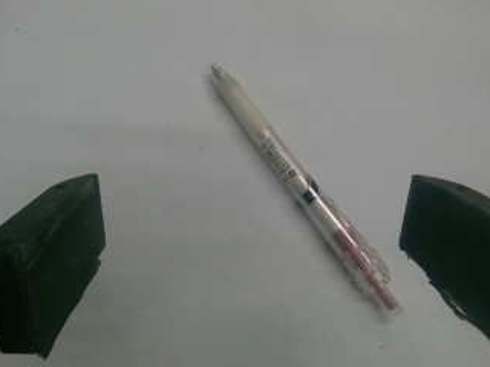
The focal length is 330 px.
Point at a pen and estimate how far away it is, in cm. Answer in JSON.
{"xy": [365, 265], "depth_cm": 13.7}
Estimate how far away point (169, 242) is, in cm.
13.4
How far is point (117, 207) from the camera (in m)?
0.138
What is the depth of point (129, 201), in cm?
14.1
